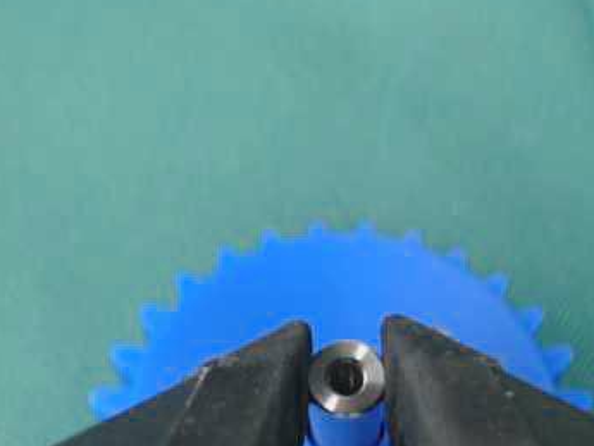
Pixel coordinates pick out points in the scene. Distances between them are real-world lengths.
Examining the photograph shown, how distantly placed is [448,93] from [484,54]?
1.3cm

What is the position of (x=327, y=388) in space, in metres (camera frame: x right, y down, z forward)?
(0.004, 0.023, 0.158)

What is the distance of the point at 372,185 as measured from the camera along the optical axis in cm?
22.6

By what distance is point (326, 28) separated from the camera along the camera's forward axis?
0.244m

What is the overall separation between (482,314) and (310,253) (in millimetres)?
30

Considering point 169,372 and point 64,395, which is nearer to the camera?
point 169,372

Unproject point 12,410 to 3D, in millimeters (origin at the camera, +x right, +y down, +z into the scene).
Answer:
(-52, 35, 206)

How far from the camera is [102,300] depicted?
216mm

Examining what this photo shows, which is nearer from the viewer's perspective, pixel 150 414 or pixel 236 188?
pixel 150 414

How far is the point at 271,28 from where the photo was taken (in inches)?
9.64

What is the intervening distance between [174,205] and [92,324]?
1.15 inches

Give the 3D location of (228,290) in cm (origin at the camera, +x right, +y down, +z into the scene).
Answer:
(-1.1, 1.1, 17.9)

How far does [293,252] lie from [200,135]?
5.7 cm

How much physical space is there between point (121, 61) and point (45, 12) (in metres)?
0.021

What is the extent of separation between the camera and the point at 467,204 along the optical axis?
22.3 centimetres

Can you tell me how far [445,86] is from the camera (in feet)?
0.776

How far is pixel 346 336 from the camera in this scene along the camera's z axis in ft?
0.572

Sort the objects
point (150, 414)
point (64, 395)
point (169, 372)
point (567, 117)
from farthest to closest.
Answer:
point (567, 117), point (64, 395), point (169, 372), point (150, 414)

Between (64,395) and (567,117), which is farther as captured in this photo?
(567,117)

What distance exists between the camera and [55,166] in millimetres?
230

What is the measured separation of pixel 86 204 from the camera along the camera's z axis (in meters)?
0.226

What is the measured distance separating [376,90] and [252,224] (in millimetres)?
40

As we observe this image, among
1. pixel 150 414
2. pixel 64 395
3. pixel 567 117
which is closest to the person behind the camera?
pixel 150 414
